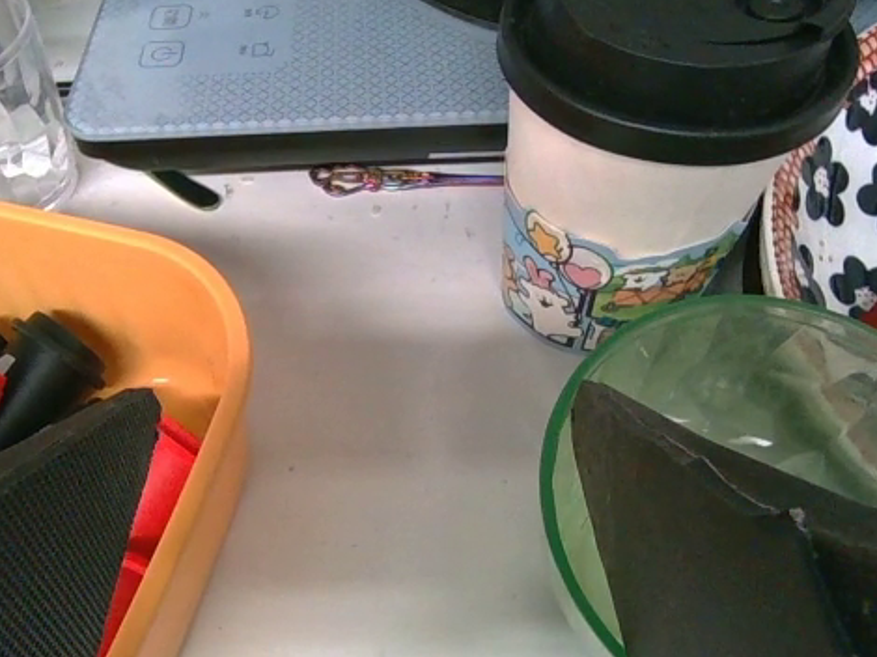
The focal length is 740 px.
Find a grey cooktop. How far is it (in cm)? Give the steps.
Position in the image: (252, 41)
Edge pixels: (99, 16), (452, 16)
Apparent span = 452 - 99 = 353 px
Real span ≈ 14.9 cm
Depth = focal length * real span / apparent span = 740 * 14.9 / 353 = 31.2 cm
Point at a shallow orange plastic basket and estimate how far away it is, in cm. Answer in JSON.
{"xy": [161, 314], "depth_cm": 23.7}
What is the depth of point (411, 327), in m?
0.271
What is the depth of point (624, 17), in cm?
17.0
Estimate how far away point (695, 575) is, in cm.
9.4
